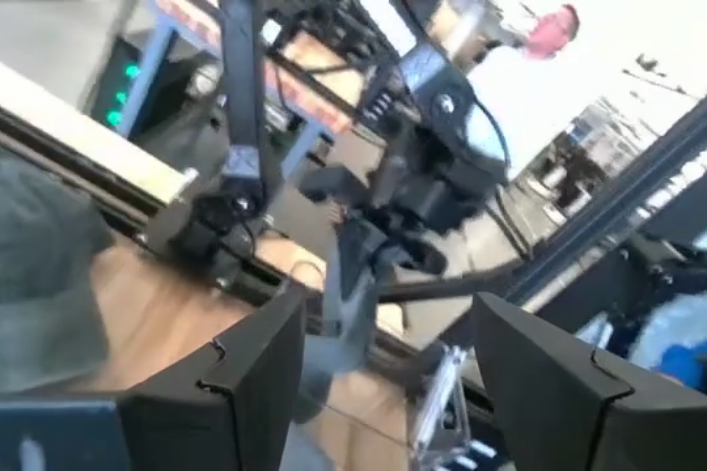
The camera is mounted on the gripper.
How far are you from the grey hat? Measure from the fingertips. 387 mm
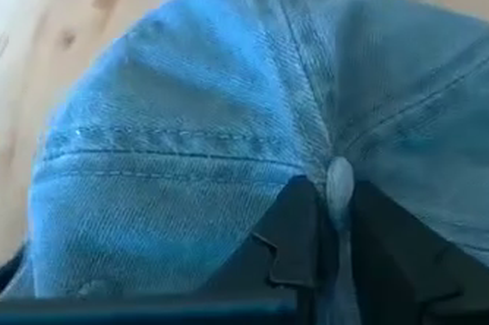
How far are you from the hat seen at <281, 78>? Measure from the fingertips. 33 mm
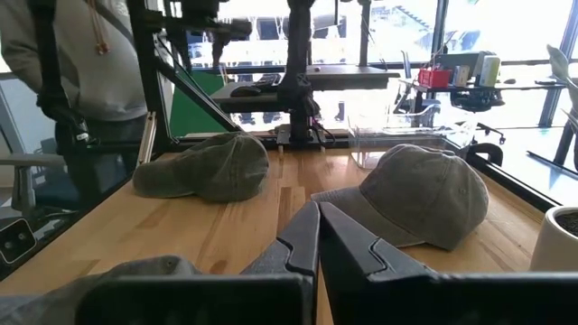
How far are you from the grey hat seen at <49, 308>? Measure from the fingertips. 254 mm
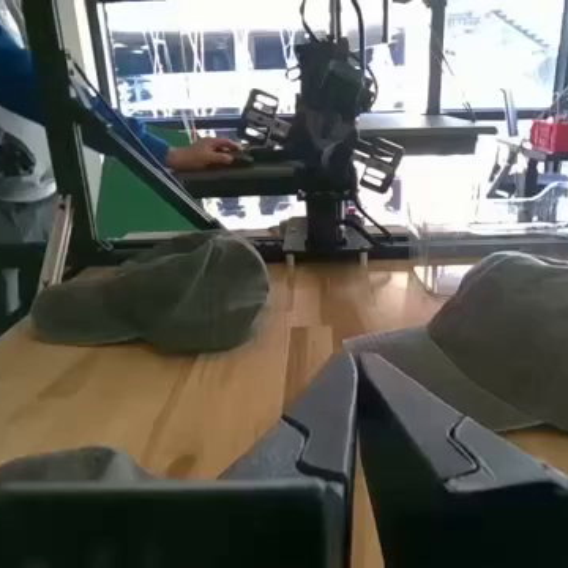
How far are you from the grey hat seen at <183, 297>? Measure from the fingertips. 424 mm
